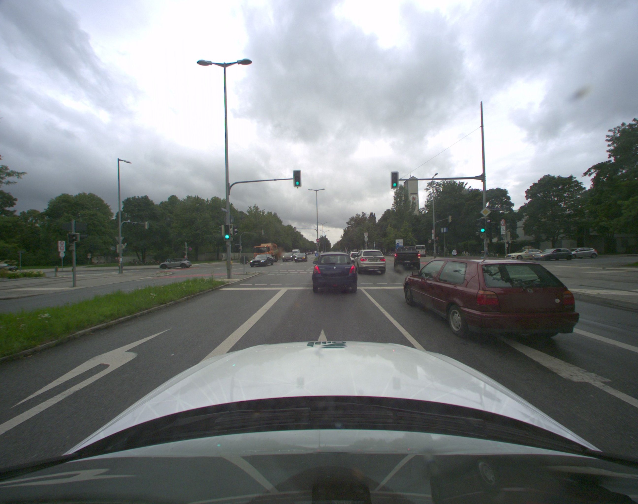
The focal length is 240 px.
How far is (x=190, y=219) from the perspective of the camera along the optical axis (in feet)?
168

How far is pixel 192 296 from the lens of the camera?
8.20 metres

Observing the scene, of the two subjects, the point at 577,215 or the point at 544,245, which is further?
the point at 544,245

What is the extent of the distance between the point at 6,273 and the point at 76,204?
4750 cm

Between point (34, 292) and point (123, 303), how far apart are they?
11.1 metres

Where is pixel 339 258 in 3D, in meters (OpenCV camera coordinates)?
(0.56, 0.28, 8.43)

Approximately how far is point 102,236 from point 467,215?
3089 inches

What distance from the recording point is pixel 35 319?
14.7 ft

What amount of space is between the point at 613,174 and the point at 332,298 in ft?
83.5

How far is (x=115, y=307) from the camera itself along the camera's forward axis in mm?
5557

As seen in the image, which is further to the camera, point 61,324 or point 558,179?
point 558,179

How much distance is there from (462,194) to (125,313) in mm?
54254

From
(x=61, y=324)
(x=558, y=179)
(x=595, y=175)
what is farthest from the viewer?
(x=558, y=179)

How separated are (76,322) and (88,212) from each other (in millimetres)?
69926

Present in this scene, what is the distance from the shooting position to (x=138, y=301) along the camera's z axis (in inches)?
246

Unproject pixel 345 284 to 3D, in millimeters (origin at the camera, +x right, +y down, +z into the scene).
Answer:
(757, 1172, 8306)

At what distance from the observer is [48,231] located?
178 feet

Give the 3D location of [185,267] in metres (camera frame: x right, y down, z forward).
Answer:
(-19.69, 2.40, 34.11)

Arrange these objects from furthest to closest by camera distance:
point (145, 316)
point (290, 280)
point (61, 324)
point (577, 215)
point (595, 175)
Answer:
point (577, 215), point (595, 175), point (290, 280), point (145, 316), point (61, 324)

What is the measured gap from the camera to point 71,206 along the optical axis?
5330cm

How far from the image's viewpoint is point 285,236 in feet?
242

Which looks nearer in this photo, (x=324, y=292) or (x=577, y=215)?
(x=324, y=292)

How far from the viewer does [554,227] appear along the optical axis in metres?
36.5
